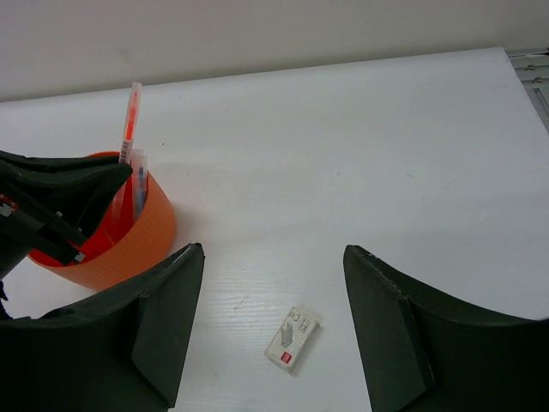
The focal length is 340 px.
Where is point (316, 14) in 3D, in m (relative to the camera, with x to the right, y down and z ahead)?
(0.068, -0.286, 0.504)

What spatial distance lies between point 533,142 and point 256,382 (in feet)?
1.44

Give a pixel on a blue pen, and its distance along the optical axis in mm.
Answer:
(139, 184), 364 mm

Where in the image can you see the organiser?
(129, 236)

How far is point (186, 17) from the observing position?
1.696 ft

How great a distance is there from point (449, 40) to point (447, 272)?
388mm

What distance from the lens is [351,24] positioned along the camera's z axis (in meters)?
0.52

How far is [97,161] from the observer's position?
30.6 cm

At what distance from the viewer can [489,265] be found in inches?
13.78

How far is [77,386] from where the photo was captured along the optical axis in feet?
0.20

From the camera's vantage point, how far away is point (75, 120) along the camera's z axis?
0.60 metres

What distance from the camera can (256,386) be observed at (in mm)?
325

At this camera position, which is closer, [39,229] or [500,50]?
[39,229]

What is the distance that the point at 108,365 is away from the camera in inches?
2.66

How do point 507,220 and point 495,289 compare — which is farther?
point 507,220

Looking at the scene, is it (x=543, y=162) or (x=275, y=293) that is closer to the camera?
(x=275, y=293)

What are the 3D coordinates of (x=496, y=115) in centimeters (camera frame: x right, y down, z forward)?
(30.6, -12.1, 45.5)

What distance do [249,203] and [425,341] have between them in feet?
1.25

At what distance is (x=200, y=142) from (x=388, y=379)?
1.557 feet
